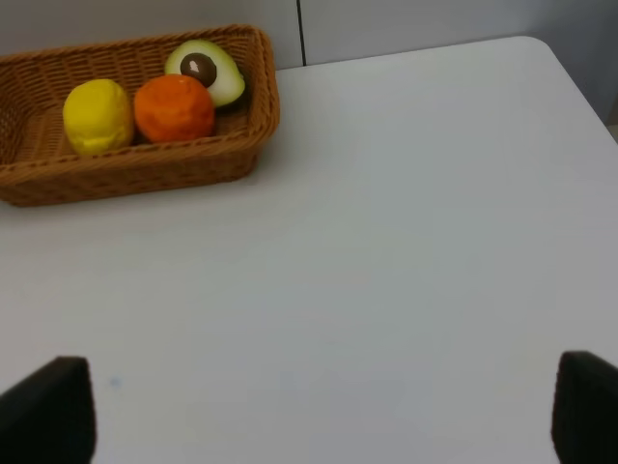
Operator: What's farther from the viewpoint: point (x=417, y=71) or point (x=535, y=449)?
Robot: point (x=417, y=71)
Operator: How far into the scene is point (x=595, y=291), counting from the camera?
Robot: 43.5 cm
Operator: depth of point (x=456, y=160) relative to point (x=468, y=254), how much more
Robot: 7.5 cm
Operator: How far does point (x=537, y=408) lie from the point of view of this shot?
Robot: 38.0 cm
Operator: Tell me the distance from the camera to point (x=563, y=310).
Robot: 42.6 cm
Operator: Give me the direct distance from point (x=537, y=408) to point (x=468, y=254).
Robot: 13.2 cm
